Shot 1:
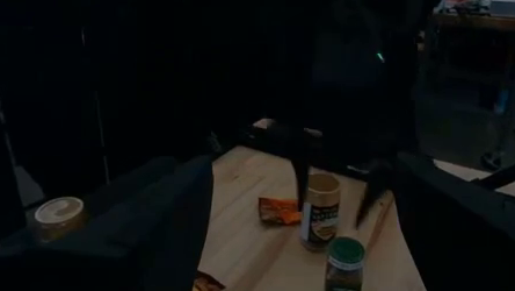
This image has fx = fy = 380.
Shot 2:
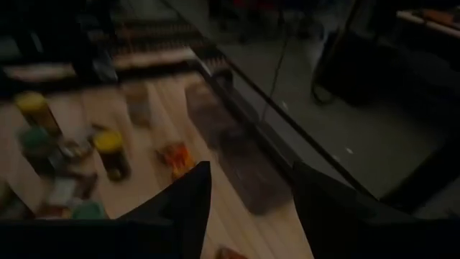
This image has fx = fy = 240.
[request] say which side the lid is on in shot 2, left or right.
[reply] Left
